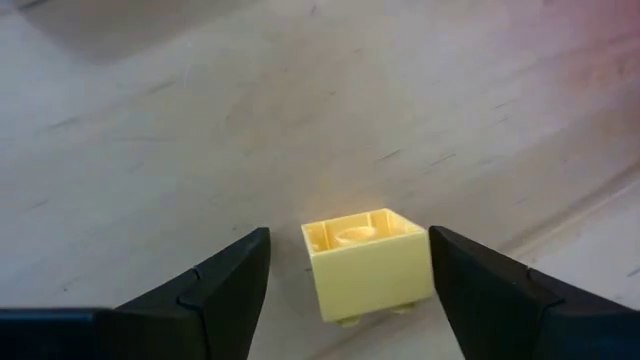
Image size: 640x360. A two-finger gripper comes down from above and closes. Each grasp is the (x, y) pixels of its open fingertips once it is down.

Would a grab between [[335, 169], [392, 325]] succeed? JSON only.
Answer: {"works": true}

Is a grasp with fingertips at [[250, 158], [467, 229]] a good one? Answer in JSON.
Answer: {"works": false, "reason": "slips"}

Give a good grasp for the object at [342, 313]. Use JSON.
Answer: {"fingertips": [[274, 273], [430, 236]]}

